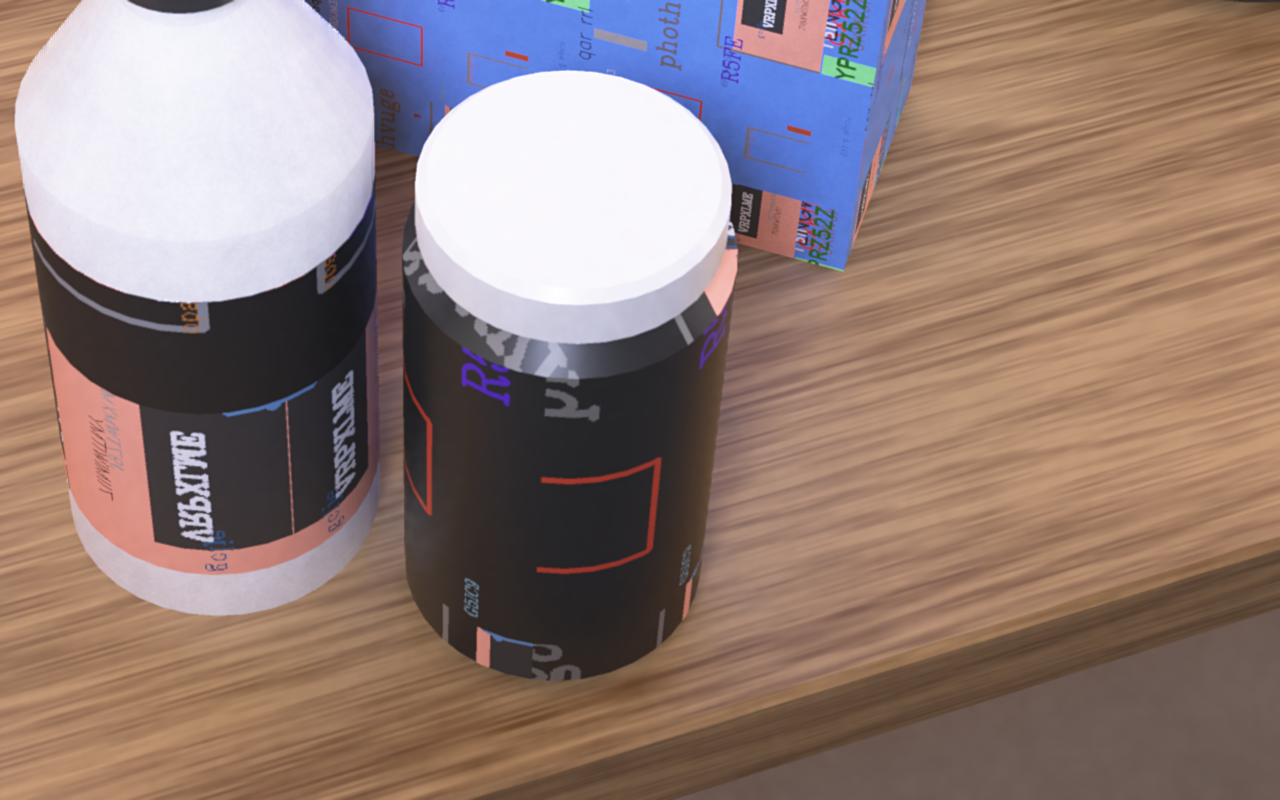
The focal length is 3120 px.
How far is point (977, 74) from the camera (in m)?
0.78
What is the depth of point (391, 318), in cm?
71.7
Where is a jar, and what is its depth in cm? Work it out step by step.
Position in the image: (563, 370)
Opposite edges: (403, 376), (723, 376)
Size in the image = 723 - 403 = 320 px
Actual size ≈ 6.2 cm
Depth = focal length * actual size / size in the image = 3120 * 6.2 / 320 = 60.5 cm
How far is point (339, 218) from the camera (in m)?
0.59
